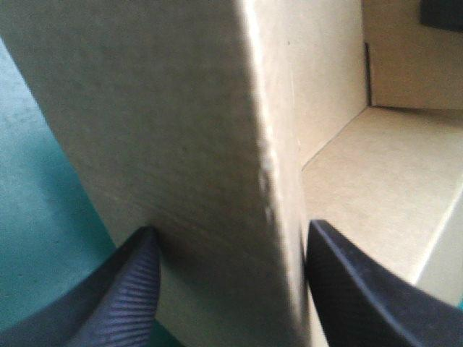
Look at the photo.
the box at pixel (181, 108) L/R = Left
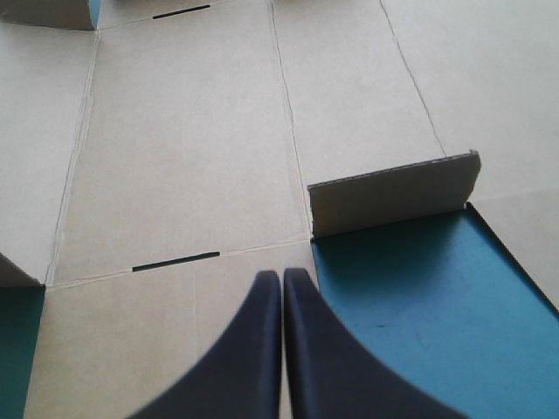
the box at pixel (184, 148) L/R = Left
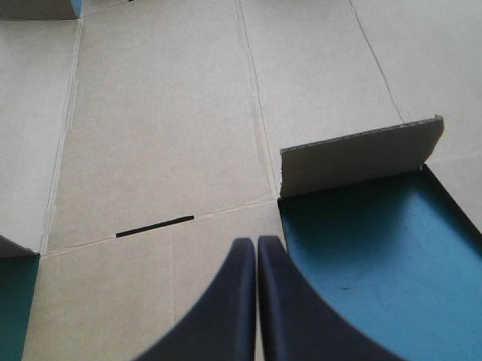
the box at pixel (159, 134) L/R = Left
